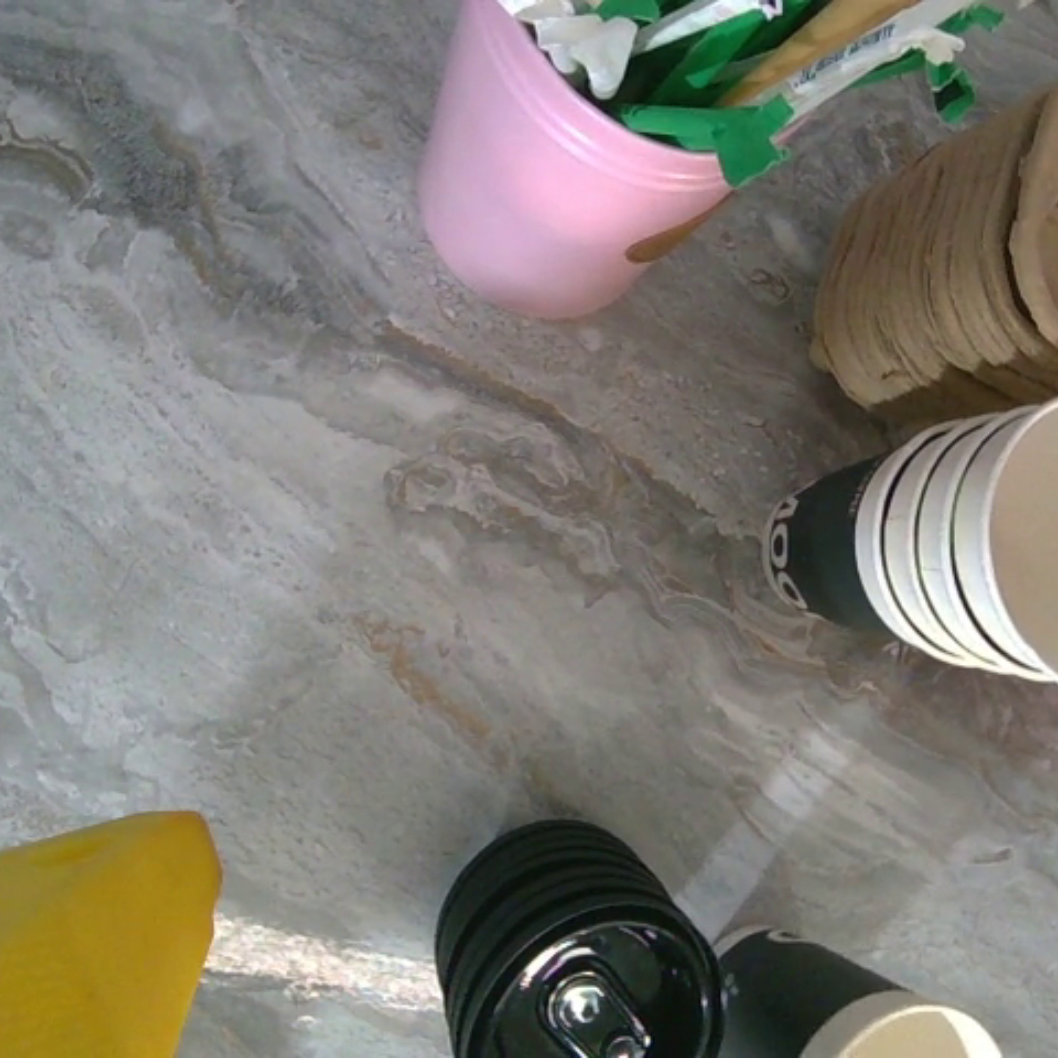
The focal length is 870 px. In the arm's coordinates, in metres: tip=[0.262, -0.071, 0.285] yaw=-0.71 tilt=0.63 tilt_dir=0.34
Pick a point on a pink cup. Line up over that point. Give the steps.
Pink cup: pixel (554, 203)
Where the gripper would land: (410, 677)
Offset right in the picture ≈ 0.030 m
Offset up in the picture ≈ 0.154 m
Picture right, in the arm's axes = (cos(yaw), sin(yaw)) = (cos(-0.71), sin(-0.71)) = (0.758, -0.652)
Picture up, in the arm's axes = (-sin(yaw), cos(yaw)) = (0.652, 0.758)
Move = offset right × picture right + offset up × picture up = 0.030 × (0.758, -0.652) + 0.154 × (0.652, 0.758) = (0.123, 0.097) m
Target = tip + move = (0.262, -0.071) + (0.123, 0.097) = (0.385, 0.026) m
Distance to move = √(0.123² + 0.097²) = 0.157 m
Lined up to begin with (within 0.02 m)? 0.157 ≥ 0.02, so no
